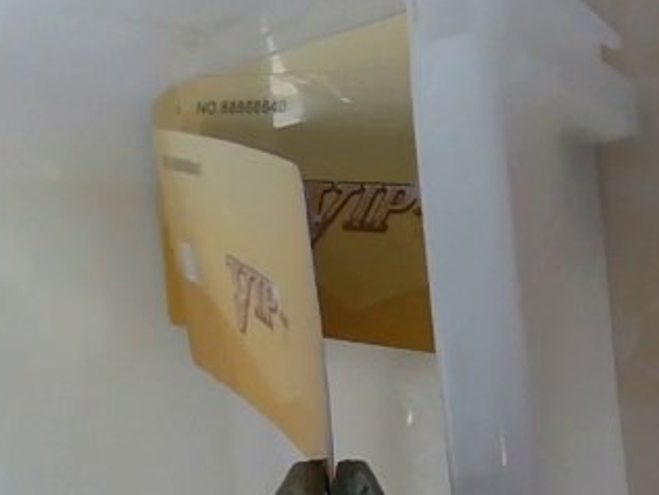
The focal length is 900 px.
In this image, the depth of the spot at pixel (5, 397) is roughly 0.18 metres.
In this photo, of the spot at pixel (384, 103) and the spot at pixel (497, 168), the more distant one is the spot at pixel (384, 103).
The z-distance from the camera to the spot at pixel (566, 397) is 0.17 metres.
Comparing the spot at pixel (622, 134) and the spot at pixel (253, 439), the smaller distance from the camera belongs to the spot at pixel (622, 134).
